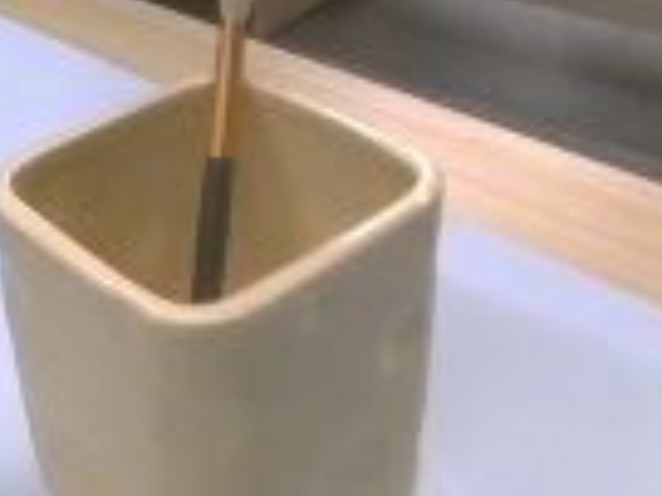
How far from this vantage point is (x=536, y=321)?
372mm

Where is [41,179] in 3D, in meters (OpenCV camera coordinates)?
(-0.068, -0.016, 0.245)

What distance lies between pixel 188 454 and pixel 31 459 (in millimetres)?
115

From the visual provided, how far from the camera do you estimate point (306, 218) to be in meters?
0.278

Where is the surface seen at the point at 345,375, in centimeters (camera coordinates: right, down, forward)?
(0.2, 2.7, 23.4)

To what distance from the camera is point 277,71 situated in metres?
0.561

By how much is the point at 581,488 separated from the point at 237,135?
0.138 meters

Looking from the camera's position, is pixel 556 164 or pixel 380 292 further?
pixel 556 164

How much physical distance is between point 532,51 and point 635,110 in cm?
24.7

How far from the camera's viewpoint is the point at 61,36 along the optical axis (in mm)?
597

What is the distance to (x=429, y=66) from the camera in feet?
6.400

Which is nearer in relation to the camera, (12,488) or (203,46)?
(12,488)

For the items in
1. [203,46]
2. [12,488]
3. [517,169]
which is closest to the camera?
[12,488]

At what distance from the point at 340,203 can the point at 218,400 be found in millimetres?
75

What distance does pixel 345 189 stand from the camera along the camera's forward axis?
265mm

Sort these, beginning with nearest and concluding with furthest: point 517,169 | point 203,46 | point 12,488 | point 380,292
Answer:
1. point 380,292
2. point 12,488
3. point 517,169
4. point 203,46

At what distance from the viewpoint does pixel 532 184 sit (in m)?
0.477

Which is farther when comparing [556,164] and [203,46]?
[203,46]

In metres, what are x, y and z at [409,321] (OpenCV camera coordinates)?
(0.016, 0.016, 0.244)

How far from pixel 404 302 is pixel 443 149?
0.882 feet

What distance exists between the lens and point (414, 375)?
256 millimetres

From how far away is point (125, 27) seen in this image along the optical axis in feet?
1.998

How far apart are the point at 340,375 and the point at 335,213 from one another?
0.053 meters
